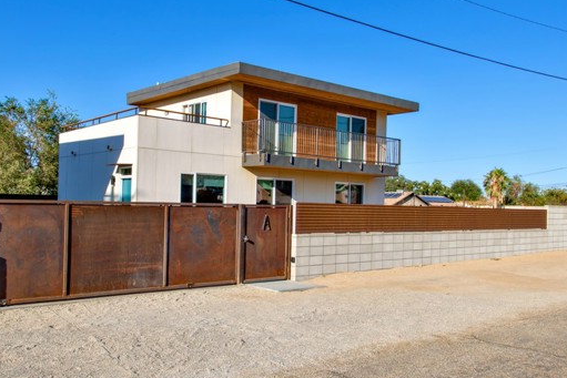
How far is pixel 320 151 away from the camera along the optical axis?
19.4m

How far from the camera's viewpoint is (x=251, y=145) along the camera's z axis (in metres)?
17.2

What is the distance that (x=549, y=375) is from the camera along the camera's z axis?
19.9 ft

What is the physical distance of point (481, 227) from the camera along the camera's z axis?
18557 millimetres

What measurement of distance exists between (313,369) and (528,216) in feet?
58.2

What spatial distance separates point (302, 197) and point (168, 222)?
9.54 meters

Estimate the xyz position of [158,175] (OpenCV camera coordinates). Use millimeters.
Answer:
(-3566, -380, 15001)

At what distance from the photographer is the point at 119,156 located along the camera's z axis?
50.1 ft

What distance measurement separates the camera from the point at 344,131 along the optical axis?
2083cm

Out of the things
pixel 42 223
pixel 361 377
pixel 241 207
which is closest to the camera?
pixel 361 377

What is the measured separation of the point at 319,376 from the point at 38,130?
28228 mm

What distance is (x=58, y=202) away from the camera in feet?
29.1

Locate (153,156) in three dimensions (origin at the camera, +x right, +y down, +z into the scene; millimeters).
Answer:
(-3662, -909, 14877)

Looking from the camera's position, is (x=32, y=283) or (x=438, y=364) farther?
(x=32, y=283)

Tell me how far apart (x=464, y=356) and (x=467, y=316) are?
2.80 meters

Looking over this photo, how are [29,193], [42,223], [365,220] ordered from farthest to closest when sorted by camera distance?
1. [29,193]
2. [365,220]
3. [42,223]

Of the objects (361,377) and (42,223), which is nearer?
(361,377)

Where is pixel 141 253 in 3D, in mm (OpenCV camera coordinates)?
(-2652, 1201, 9819)

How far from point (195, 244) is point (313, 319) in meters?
3.12

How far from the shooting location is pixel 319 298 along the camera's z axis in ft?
34.4

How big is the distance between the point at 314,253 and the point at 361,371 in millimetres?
6815

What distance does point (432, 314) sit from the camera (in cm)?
947

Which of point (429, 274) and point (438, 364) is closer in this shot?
point (438, 364)
